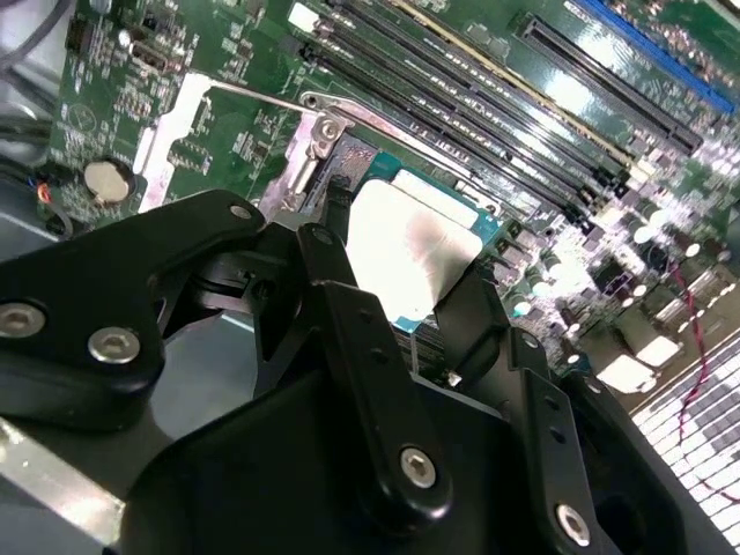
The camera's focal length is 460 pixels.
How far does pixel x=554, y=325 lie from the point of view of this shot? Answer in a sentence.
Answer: It's roughly 24.8 centimeters from the lens.
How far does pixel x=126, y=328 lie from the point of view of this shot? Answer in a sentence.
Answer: It's roughly 6.4 centimeters from the lens.
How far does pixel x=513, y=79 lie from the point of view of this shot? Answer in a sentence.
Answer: It's roughly 18.3 centimeters from the lens.
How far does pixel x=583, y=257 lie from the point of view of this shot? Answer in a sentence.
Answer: It's roughly 22.6 centimeters from the lens.
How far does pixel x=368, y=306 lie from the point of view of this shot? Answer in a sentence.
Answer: It's roughly 8.8 centimeters from the lens.
